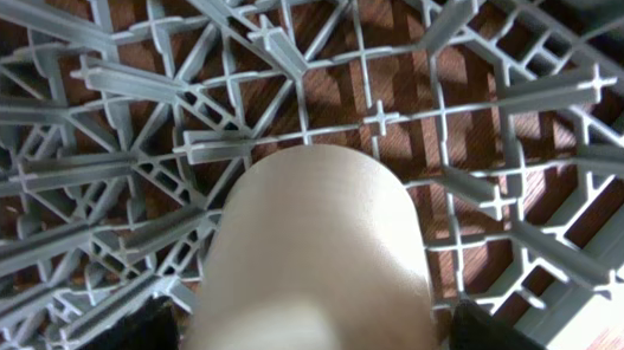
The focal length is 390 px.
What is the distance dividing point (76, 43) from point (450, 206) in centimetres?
23.8

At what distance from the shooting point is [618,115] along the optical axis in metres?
0.215

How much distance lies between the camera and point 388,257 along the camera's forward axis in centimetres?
9.2

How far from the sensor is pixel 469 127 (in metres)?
0.228

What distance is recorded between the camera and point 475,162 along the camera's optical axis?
0.230 m

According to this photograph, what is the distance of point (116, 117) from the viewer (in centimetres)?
23.3

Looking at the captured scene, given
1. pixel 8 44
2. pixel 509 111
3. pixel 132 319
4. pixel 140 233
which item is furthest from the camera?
pixel 8 44

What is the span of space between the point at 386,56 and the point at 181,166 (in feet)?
0.454

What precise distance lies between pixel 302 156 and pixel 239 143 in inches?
4.46

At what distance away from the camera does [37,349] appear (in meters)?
0.256

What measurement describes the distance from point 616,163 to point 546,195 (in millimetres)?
44

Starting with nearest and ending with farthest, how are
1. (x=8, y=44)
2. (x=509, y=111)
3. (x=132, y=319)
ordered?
(x=132, y=319) → (x=509, y=111) → (x=8, y=44)

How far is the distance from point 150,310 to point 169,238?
11.9 centimetres

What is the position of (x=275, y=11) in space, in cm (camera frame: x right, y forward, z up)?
(-2.1, 22.4, 9.6)

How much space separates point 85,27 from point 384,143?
18.5cm

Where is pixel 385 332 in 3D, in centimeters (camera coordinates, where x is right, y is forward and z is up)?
(1.4, 7.4, -3.1)

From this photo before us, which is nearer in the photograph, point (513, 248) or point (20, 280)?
point (513, 248)

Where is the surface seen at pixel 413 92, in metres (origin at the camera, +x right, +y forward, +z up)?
(0.060, 0.228, 0.049)

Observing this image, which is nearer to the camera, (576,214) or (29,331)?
(576,214)

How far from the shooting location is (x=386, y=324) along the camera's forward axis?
76 mm

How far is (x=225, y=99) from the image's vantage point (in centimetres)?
23.2

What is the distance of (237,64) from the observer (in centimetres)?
23.0

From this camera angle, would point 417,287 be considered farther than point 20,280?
No
